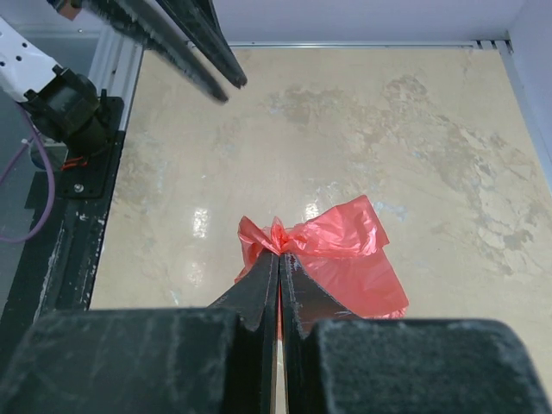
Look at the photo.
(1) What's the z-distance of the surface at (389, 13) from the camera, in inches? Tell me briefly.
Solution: The camera is separated from the surface at (389, 13) by 26 inches.
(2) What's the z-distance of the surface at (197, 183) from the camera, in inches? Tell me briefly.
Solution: The camera is separated from the surface at (197, 183) by 21 inches.
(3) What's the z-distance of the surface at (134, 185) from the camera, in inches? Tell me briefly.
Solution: The camera is separated from the surface at (134, 185) by 21 inches.
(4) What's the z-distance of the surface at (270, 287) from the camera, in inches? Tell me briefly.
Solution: The camera is separated from the surface at (270, 287) by 4 inches.
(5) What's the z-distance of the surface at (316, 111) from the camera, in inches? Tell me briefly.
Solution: The camera is separated from the surface at (316, 111) by 24 inches.
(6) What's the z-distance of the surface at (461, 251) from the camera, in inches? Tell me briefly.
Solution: The camera is separated from the surface at (461, 251) by 20 inches.
